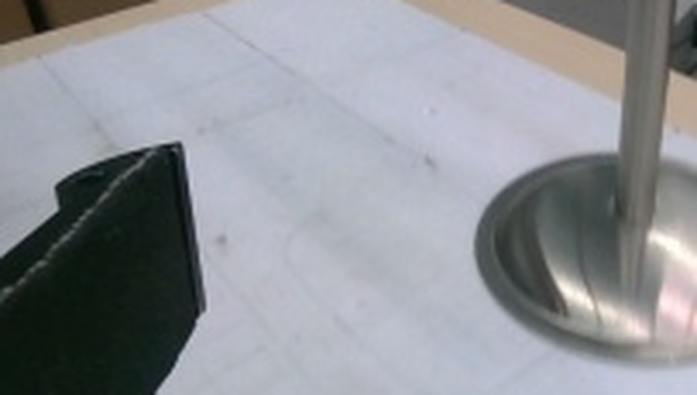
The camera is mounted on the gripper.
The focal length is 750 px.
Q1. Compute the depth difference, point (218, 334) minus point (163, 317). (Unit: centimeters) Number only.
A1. 25.0

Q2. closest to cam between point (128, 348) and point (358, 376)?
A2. point (128, 348)

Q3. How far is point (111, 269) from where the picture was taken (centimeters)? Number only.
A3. 7.7

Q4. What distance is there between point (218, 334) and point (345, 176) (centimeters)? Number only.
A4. 12.1

